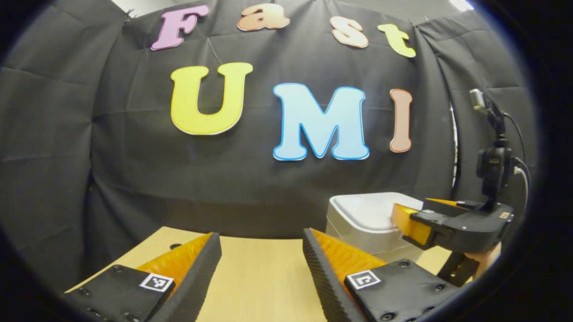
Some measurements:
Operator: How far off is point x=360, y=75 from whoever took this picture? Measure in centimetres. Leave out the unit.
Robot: 76.5
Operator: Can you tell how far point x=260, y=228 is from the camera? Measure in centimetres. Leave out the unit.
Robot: 73.0
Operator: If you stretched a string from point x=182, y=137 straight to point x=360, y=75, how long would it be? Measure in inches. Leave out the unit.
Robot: 34.4
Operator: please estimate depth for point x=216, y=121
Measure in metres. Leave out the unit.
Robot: 0.685
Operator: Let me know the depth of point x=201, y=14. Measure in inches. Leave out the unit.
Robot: 25.6
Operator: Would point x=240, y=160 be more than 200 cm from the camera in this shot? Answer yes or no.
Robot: no
